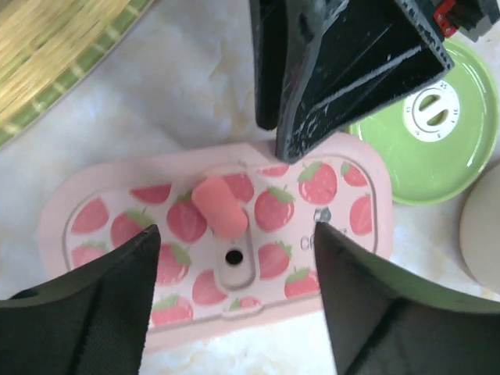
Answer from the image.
If the green round lid were pushed to the right in the image, would it end up nearer the photo's centre?
=> no
Relative to the green round lid, is steering to the left a move toward or away from it?
=> away from
